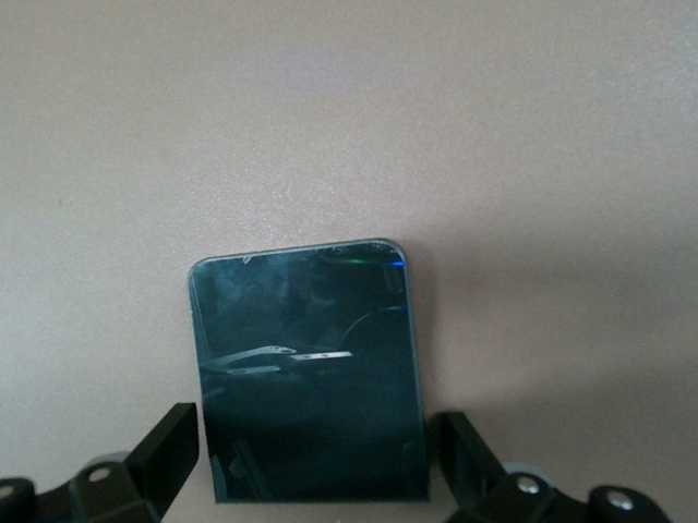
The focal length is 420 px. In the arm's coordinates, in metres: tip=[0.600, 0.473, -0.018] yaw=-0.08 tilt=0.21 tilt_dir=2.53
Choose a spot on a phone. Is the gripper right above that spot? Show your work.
Phone: pixel (308, 375)
Where the gripper would land: (323, 416)
Error right in the picture ≈ 0.002 m
Error up in the picture ≈ 0.024 m
Picture right, in the arm's axes = (cos(yaw), sin(yaw)) = (cos(-0.08), sin(-0.08)) = (0.997, -0.080)
Picture up, in the arm's axes = (-sin(yaw), cos(yaw)) = (0.080, 0.997)
Move = error right * picture right + error up * picture up = 0.002 * (0.997, -0.080) + 0.024 * (0.080, 0.997) = (0.004, 0.024) m
New position = tip + move = (0.600, 0.473) + (0.004, 0.024) = (0.604, 0.497) m
Distance to move = sqrt(0.004^2 + 0.024^2) = 0.024 m
Lined up (within 0.02 m)? 0.024 >= 0.02, so no
